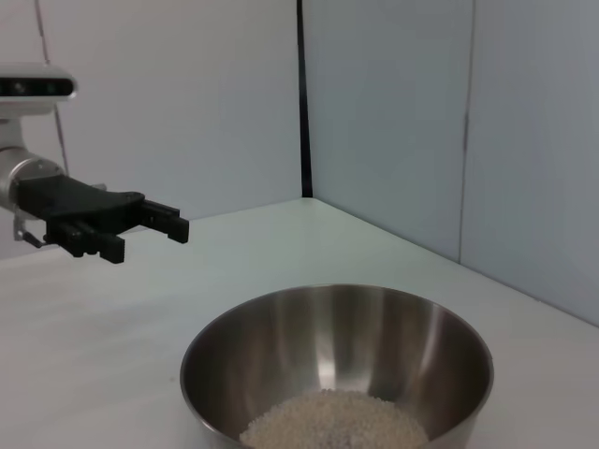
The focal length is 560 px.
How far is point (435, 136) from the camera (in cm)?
75.1
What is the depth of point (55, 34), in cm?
81.9
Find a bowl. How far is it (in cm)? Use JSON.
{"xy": [338, 365], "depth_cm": 51.2}
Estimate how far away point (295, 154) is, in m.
1.08
